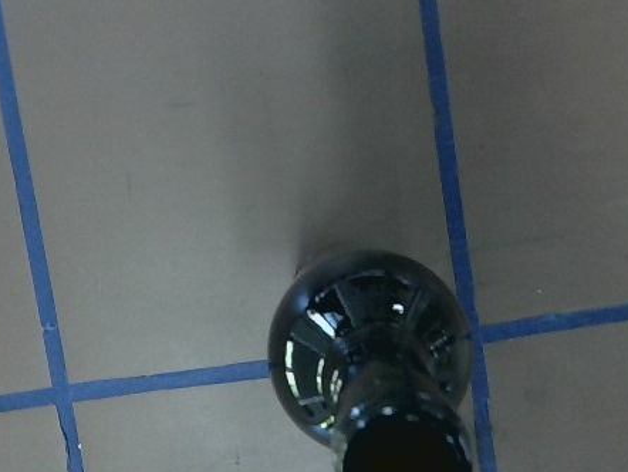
Which is closer to the camera if you compare point 357,312 and point 445,228?
=> Looks like point 357,312.
Camera distance of point 57,314? (in meters)
=> I'd say 0.379 m.
depth from camera for point 112,469
(in meters)
=> It's about 0.382 m away.
What's the range from the camera to point 591,212? (in meters)
=> Maybe 0.378 m.
